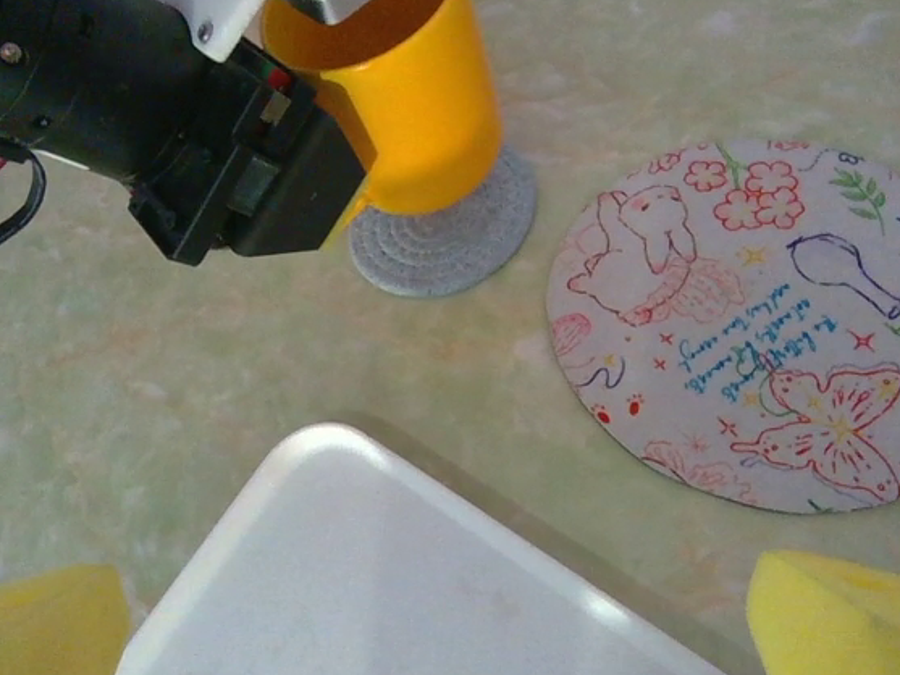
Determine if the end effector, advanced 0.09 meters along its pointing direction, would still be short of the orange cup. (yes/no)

yes

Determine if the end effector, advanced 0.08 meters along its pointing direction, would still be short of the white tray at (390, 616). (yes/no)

yes

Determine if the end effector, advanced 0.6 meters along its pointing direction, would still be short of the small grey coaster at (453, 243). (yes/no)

no

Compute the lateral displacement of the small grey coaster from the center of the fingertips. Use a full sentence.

In the left-right direction, the small grey coaster is displaced from the claw by 0.013 meters to the right.

